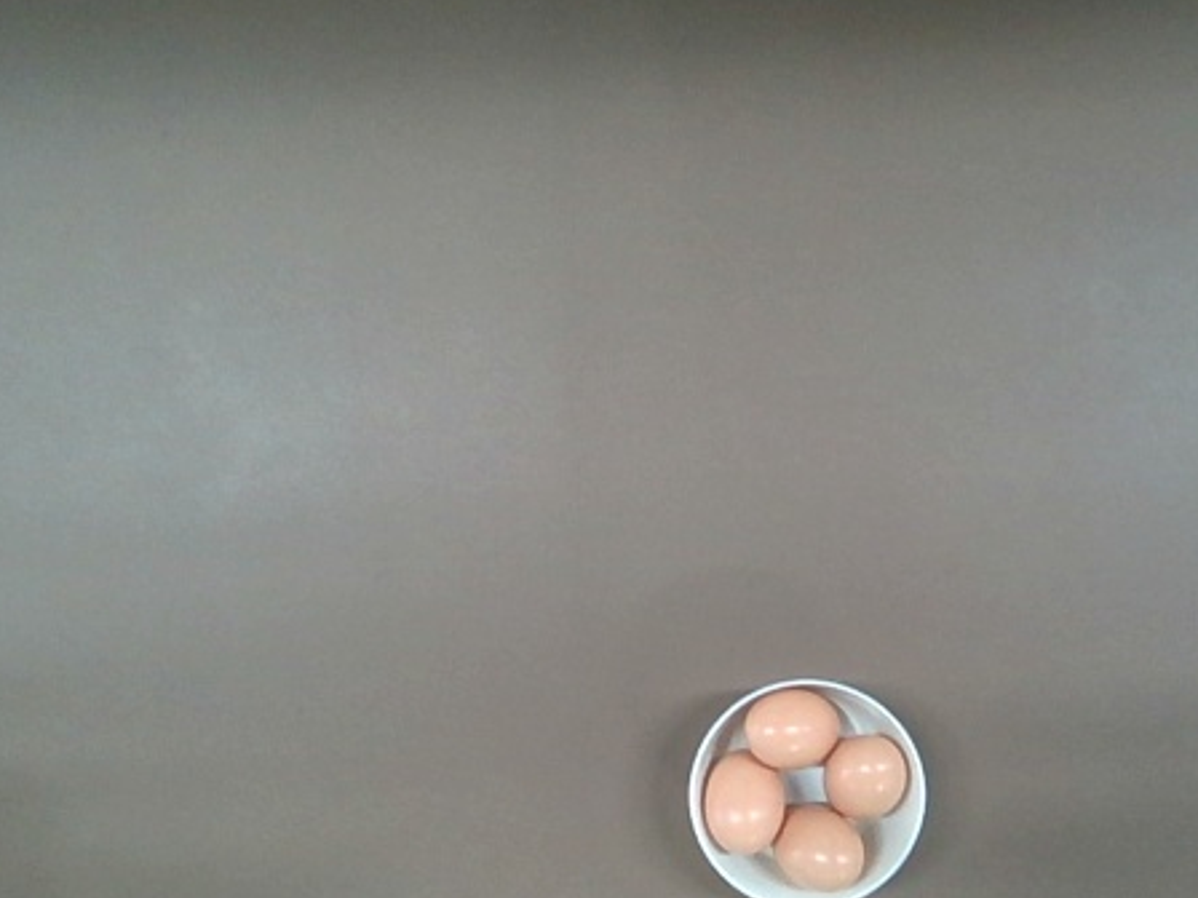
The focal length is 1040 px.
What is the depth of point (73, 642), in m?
0.578
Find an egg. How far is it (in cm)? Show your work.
Position in the image: (787, 725)
Endpoints: (744, 728), (838, 728)
Apparent span = 838 − 744 = 94 px
Physical span ≈ 4.8 cm
Distance from the camera = focal length × physical span / apparent span = 1040 × 4.8 / 94 = 53.1 cm
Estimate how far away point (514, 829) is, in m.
0.574
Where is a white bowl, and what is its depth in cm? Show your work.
Position in the image: (889, 835)
Endpoints: (688, 795), (923, 795)
Apparent span = 923 − 688 = 235 px
Physical span ≈ 12.0 cm
Distance from the camera = focal length × physical span / apparent span = 1040 × 12.0 / 235 = 53.1 cm
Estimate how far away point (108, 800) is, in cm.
58.2
